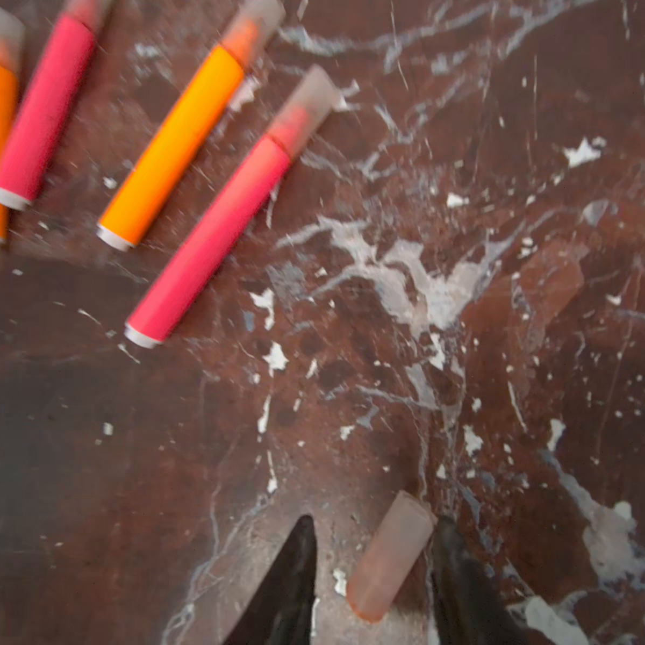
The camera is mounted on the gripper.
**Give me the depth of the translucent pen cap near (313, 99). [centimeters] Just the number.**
15.6

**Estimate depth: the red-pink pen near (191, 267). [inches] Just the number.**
6.0

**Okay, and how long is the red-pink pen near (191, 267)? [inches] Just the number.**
5.2

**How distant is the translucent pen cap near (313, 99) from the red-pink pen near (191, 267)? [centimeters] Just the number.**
8.5

